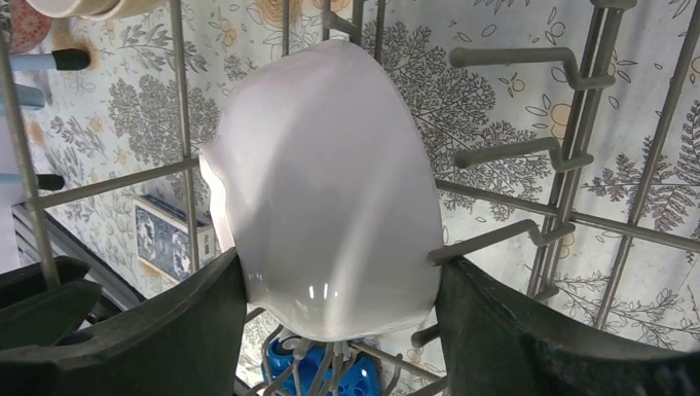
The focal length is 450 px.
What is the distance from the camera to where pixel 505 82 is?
0.214 metres

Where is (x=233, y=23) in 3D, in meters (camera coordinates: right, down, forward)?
(-0.078, -0.117, 0.297)

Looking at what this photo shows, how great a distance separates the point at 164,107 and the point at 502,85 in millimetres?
270

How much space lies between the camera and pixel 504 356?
3.22 inches

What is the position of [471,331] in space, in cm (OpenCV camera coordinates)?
(2.8, 3.1, 10.3)

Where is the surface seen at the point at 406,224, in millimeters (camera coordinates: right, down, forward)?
(16, 7, 124)

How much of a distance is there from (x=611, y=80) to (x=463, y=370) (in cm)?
14.6

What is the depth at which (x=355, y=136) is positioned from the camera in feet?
0.402

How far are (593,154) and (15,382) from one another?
8.57 inches

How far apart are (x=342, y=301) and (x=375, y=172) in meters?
0.038

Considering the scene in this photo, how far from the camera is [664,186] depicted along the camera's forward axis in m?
0.191

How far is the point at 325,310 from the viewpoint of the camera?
0.419ft

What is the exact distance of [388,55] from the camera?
9.57 inches

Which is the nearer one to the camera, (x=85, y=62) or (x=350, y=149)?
(x=350, y=149)

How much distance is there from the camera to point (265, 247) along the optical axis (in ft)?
0.414

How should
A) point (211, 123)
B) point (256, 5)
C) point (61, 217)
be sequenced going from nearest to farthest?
point (256, 5)
point (211, 123)
point (61, 217)

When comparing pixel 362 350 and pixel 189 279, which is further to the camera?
pixel 362 350

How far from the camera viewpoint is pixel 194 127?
349 mm

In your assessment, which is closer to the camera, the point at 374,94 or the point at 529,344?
the point at 529,344

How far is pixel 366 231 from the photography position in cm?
12.1

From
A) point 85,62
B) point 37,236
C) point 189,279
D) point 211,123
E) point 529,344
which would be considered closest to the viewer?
point 529,344

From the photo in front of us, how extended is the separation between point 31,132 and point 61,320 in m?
0.459

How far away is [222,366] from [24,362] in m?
0.072
